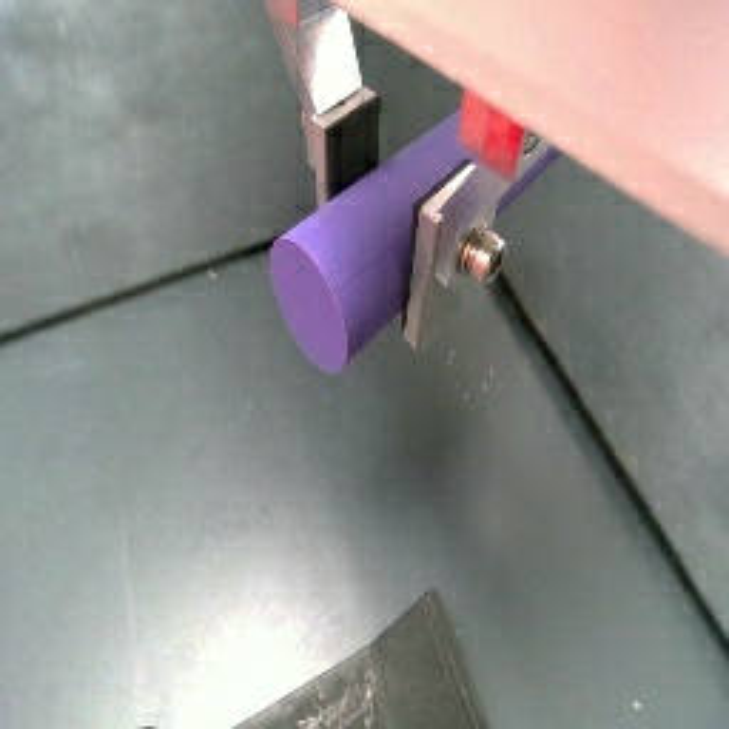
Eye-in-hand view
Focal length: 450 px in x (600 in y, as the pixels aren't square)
The depth gap between the spot at column 642, row 408 and the farther spot at column 103, row 363 is 0.045 m.
The direct distance between the spot at column 425, row 155 and the spot at column 642, row 408 works out to 0.172 m.
The distance from the camera to the spot at column 704, row 516 comes out to 0.207 m.
Looking through the camera, the spot at column 163, row 323 is about 0.287 m away.
The depth of the spot at column 425, row 155 is 0.132 m.
From the lens, the spot at column 58, row 61 is about 0.259 m away.
The camera sees the spot at column 471, row 175 at a depth of 0.108 m.
